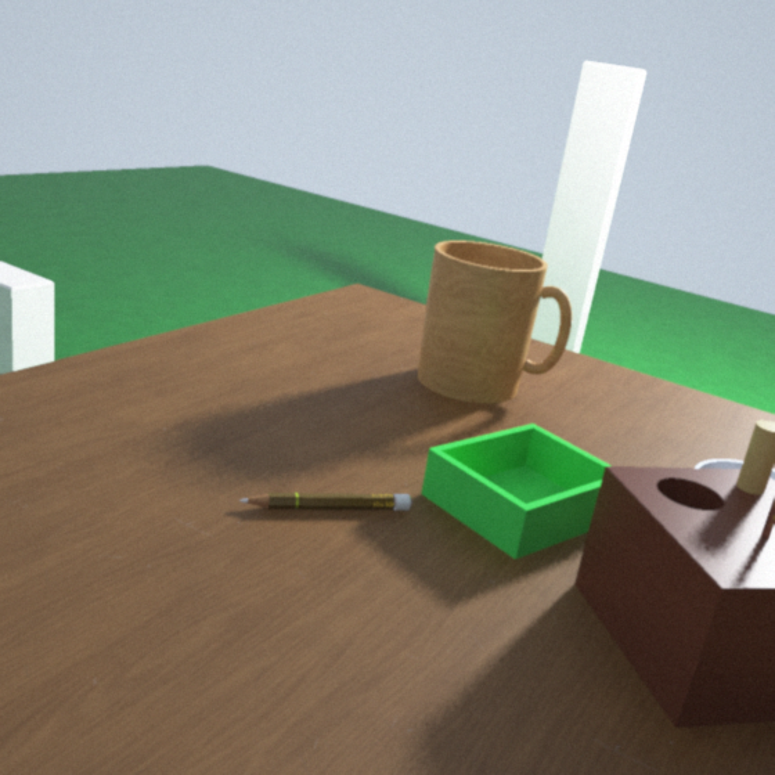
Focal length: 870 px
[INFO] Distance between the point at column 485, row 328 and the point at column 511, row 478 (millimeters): 150
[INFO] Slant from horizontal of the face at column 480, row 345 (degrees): 88
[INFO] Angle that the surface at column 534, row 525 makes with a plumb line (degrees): 0
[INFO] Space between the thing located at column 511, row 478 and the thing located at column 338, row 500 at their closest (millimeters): 19
